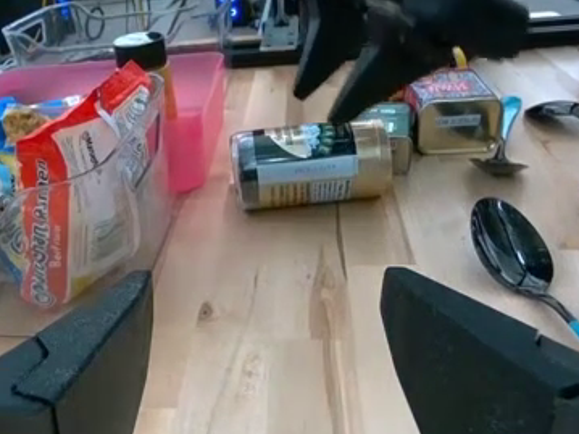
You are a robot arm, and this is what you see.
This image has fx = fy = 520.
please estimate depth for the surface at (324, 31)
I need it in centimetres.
37.9 centimetres
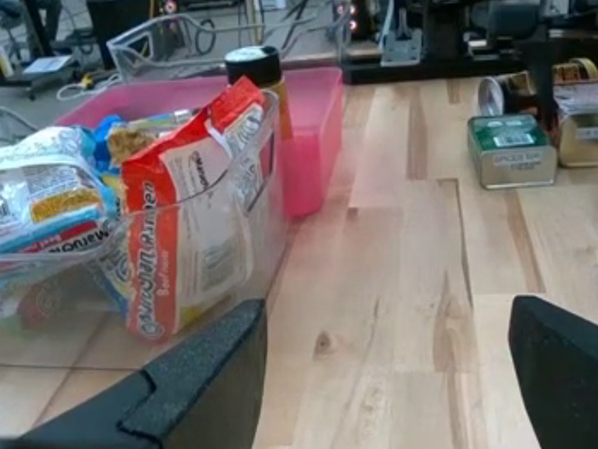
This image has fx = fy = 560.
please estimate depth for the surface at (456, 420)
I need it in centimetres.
25.3 centimetres
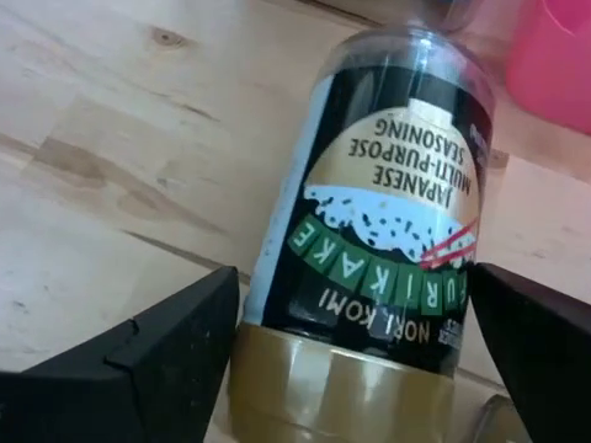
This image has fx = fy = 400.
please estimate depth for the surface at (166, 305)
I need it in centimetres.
8.2 centimetres
